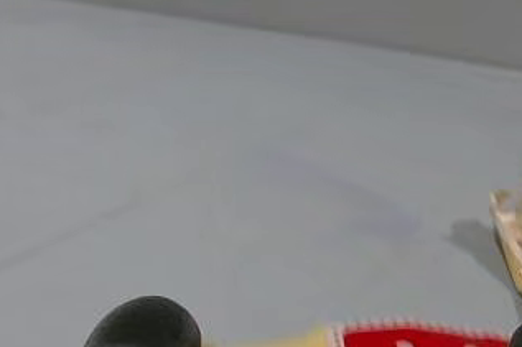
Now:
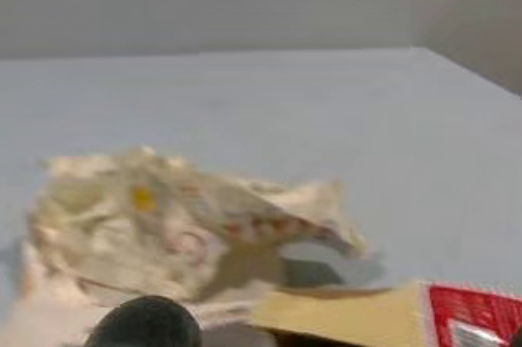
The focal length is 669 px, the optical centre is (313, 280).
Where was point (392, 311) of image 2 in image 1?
out of view
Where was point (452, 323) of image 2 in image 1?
out of view
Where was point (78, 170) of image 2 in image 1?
out of view
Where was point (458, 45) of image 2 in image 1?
out of view
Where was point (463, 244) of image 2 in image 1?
out of view
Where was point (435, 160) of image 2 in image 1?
out of view
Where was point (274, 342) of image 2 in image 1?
out of view
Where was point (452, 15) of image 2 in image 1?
out of view
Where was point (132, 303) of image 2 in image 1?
on the gripper
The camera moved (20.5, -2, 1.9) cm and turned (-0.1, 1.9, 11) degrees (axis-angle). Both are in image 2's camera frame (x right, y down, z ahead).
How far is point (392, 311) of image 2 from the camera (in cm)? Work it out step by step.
In image 1: out of view, so can't triangulate
Depth ≈ 23.2 cm
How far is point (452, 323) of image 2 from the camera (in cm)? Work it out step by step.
In image 1: out of view, so can't triangulate
Depth ≈ 23.3 cm
